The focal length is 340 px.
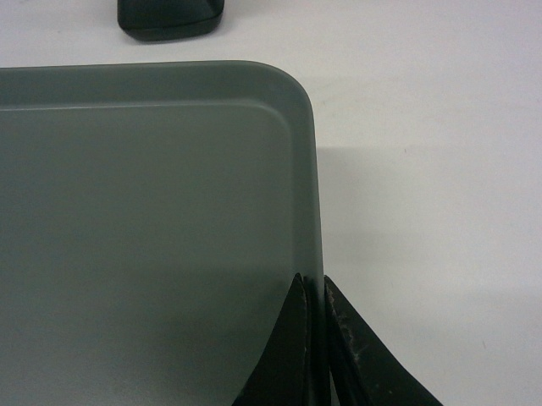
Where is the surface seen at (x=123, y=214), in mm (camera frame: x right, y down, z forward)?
(-57, 2, 124)

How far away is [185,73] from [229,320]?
10.7cm

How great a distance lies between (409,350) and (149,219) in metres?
0.124

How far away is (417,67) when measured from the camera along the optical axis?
0.273 m

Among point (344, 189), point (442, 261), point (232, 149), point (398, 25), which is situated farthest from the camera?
point (398, 25)

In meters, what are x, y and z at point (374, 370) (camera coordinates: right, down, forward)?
(0.019, 0.032, 0.065)

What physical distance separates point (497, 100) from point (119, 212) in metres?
0.261

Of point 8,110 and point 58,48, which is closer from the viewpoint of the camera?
point 8,110

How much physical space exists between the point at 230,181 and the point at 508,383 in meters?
0.142

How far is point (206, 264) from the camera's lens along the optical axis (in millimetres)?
112

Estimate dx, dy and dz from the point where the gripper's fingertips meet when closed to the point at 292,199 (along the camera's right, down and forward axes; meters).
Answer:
(-0.004, -0.026, 0.025)

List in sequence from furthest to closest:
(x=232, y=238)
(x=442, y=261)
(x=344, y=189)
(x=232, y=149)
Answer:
(x=344, y=189)
(x=442, y=261)
(x=232, y=149)
(x=232, y=238)

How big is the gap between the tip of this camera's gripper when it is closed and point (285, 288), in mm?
10

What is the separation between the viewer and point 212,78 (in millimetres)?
148

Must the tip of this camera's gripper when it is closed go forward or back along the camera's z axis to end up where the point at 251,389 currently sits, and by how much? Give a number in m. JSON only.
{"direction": "back", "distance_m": 0.041}

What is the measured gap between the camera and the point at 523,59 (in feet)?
0.886

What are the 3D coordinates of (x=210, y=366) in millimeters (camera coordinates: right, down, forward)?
(-19, 45, 96)

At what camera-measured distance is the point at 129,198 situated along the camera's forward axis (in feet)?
0.421

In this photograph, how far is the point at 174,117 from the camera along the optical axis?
0.150 meters

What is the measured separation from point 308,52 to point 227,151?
0.640ft

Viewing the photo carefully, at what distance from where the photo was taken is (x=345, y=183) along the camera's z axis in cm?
20.7

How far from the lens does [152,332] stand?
3.94 inches

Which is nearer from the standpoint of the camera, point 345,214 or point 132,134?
point 132,134

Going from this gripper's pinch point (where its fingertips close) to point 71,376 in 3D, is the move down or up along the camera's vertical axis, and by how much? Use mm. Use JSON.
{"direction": "down", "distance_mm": 25}

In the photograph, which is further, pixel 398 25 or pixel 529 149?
pixel 398 25

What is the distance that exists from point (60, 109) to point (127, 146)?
0.150ft

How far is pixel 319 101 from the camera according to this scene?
0.252m
